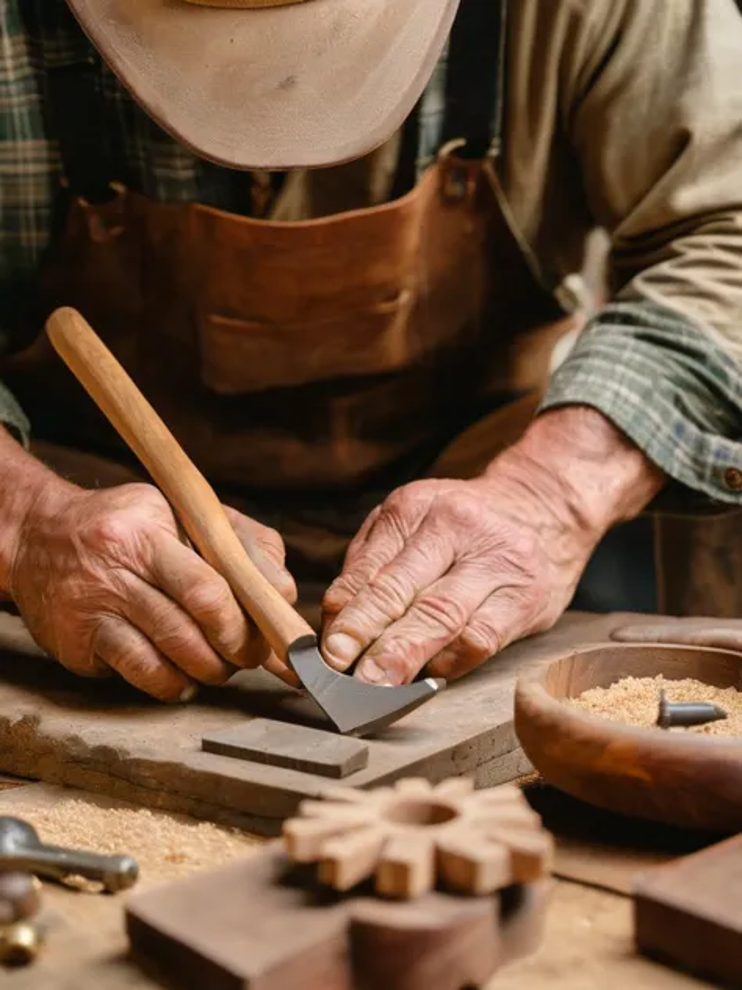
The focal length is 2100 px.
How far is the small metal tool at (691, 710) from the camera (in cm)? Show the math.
Edges: (659, 701), (727, 717)
Physical size across the line of sight: about 2.8 cm
Size in pixels = sqrt((727 - 659)^2 + (717 - 701)^2) = 70 px
Depth = focal length * physical size / size in pixels = 2100 * 2.8 / 70 = 84.0 cm
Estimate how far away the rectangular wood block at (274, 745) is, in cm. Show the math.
Edges: (208, 732), (367, 765)
Physical size across the line of sight: about 6.8 cm
Size in pixels = sqrt((367 - 208)^2 + (765 - 732)^2) = 162 px
Depth = focal length * physical size / size in pixels = 2100 * 6.8 / 162 = 88.1 cm
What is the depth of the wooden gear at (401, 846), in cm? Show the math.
Edges: (283, 838), (552, 839)
Physical size across the line of sight: about 9.4 cm
Size in pixels = sqrt((552 - 283)^2 + (839 - 838)^2) = 269 px
Depth = focal length * physical size / size in pixels = 2100 * 9.4 / 269 = 73.4 cm
